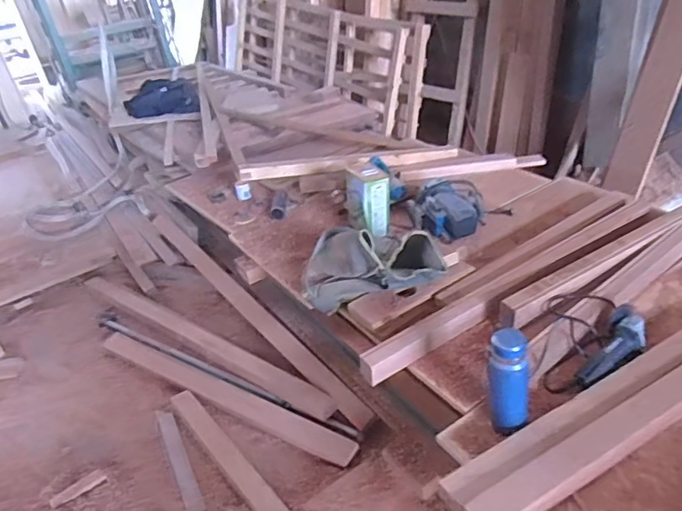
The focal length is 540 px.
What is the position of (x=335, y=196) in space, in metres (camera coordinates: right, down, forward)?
(-0.020, -0.247, 2.279)

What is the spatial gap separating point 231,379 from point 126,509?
22.48 inches

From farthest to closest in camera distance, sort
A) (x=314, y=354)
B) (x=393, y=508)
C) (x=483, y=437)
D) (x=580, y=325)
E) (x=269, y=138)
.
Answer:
(x=269, y=138) → (x=314, y=354) → (x=393, y=508) → (x=580, y=325) → (x=483, y=437)

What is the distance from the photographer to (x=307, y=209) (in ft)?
7.028

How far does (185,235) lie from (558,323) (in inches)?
75.56

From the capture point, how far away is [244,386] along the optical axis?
82.28 inches

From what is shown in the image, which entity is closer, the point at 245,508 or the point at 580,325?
the point at 580,325

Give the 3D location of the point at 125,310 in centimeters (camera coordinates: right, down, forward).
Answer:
(-103.4, 26.7, 266.2)

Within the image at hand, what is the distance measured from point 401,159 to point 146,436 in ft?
4.966

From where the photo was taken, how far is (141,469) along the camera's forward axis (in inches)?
72.93

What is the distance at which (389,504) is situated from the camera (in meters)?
1.607

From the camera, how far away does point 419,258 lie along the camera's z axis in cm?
154.3

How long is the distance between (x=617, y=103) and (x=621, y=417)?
5.664 ft

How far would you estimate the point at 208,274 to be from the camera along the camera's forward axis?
255.8cm

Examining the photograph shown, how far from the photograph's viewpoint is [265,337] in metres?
2.256

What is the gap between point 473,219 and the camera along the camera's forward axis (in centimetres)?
191.8

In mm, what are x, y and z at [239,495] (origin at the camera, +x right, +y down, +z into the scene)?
(-318, 757, 1709)

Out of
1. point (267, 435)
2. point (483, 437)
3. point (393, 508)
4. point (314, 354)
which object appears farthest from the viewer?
point (314, 354)

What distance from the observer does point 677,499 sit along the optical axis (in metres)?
1.053

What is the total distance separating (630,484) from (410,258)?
0.767 metres

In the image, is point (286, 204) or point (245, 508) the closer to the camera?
point (245, 508)

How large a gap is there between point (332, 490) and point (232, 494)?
12.57 inches

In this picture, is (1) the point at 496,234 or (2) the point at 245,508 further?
(1) the point at 496,234
